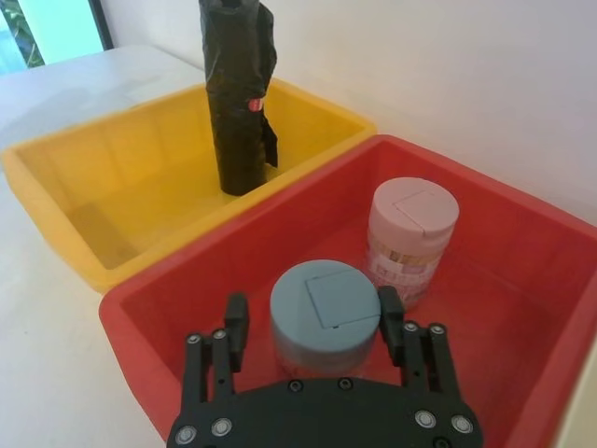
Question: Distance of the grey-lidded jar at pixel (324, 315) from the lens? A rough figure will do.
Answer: 16 centimetres

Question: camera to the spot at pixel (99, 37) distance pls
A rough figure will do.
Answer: 73 centimetres

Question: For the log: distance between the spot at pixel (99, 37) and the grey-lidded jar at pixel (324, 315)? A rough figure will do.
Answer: 82 centimetres

